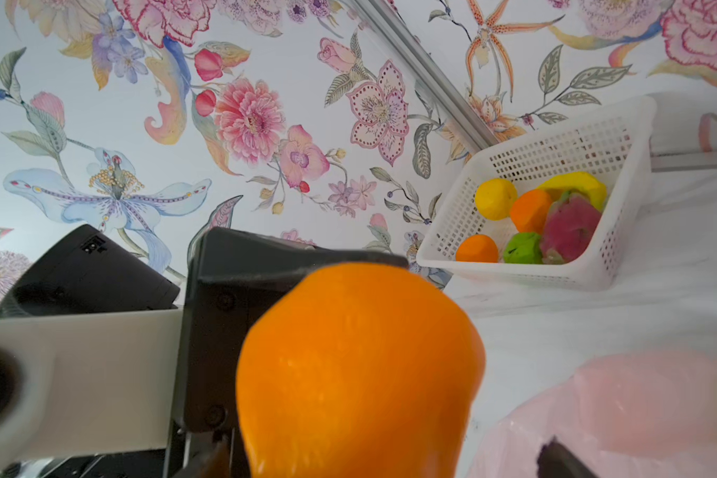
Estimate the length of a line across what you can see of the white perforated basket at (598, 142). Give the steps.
Actual span ≈ 32.8 cm
Edge pixels: (458, 178), (645, 196)
Span in the image = √((645 − 458)² + (196 − 178)²) = 188 px
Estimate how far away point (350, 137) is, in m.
0.697
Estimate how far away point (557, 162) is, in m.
0.601
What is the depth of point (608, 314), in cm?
44.7
